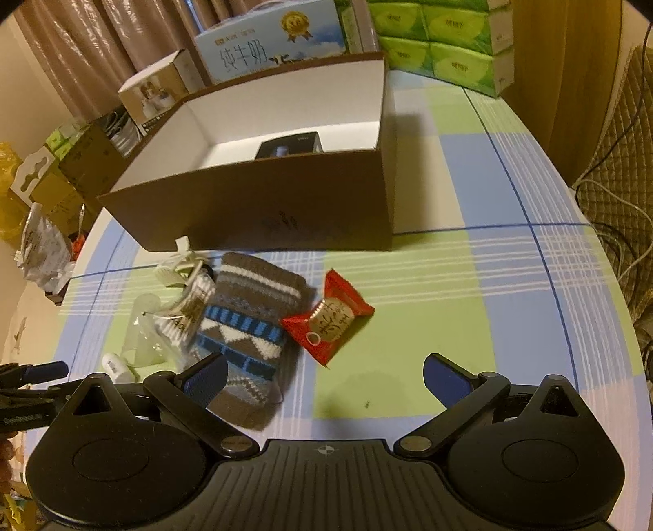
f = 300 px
Range to the point at x=363, y=116 (inches)? Number only.

16.0

distance from camera to the point at x=487, y=231 (inches)? Number only.

10.8

Who's closer to the camera, the point at x=269, y=222 or the point at x=106, y=212?

point at x=269, y=222

What's the z-distance of the point at x=422, y=338 from the camera (inches)? Number only.

9.4

From the camera, how far is the point at x=383, y=379 (inches)? Number only.

9.0

Does the gap between the lens and the point at x=434, y=383 exceed 3 inches?

yes

